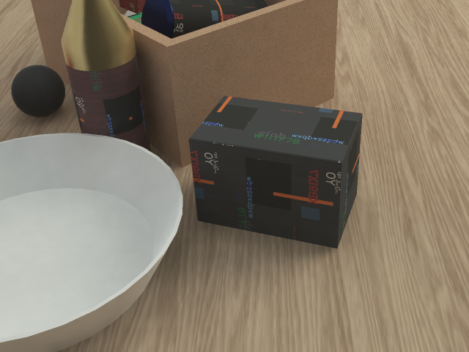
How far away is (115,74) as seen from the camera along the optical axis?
1.703 feet

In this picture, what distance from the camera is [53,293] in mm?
447

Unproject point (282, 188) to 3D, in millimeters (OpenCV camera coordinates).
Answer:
(36, 10, 462)

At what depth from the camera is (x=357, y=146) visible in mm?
491

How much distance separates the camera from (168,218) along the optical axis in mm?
470

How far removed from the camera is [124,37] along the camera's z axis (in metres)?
0.514

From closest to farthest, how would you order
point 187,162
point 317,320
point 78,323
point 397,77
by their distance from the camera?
point 78,323, point 317,320, point 187,162, point 397,77

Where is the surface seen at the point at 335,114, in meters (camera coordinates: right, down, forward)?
(0.079, -0.048, 0.485)

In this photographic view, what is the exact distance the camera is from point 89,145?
0.549 m

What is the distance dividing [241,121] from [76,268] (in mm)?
168

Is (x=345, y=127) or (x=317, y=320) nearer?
(x=317, y=320)

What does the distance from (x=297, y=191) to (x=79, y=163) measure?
8.19 inches

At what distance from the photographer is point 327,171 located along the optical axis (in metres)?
0.439

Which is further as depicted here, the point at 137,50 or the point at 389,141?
the point at 389,141

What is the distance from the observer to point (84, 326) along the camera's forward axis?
15.43 inches

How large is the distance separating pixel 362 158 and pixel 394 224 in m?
0.097

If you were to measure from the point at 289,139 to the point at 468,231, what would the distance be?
0.160 metres
